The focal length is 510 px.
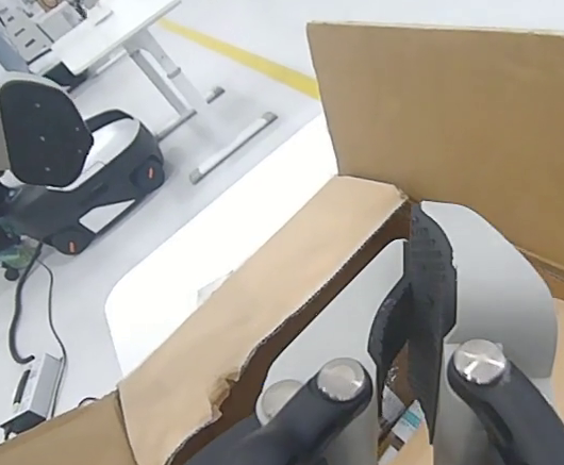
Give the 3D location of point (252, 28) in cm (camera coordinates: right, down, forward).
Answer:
(-20.3, -128.9, 341.4)

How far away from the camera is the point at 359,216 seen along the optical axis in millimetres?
354

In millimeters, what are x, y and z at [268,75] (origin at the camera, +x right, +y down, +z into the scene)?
(-85, -804, 2757)

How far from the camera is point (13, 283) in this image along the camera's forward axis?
8.614 feet

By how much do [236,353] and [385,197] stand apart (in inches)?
5.52

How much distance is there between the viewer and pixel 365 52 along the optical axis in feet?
1.044

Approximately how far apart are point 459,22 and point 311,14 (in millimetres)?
1193

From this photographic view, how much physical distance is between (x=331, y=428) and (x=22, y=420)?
6.517 ft

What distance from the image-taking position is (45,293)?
2.400 m

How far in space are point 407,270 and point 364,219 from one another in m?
0.235

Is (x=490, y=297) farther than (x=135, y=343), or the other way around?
(x=135, y=343)

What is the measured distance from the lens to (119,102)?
12.157 ft

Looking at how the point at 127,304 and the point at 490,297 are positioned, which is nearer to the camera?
the point at 490,297

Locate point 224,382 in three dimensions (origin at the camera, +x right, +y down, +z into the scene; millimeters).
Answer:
(-35, 89, 315)

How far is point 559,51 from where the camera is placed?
19.1 cm

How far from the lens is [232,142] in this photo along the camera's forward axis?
7.907ft

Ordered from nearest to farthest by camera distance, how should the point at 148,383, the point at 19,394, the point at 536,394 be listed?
the point at 536,394 → the point at 148,383 → the point at 19,394

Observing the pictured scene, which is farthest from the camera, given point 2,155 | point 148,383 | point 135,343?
point 135,343

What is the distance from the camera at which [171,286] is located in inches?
30.57

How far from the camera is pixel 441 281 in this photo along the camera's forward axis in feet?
0.330

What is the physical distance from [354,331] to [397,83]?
0.768 ft

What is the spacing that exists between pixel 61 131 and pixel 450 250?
25.6 centimetres

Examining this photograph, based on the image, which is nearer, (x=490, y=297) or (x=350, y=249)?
(x=490, y=297)
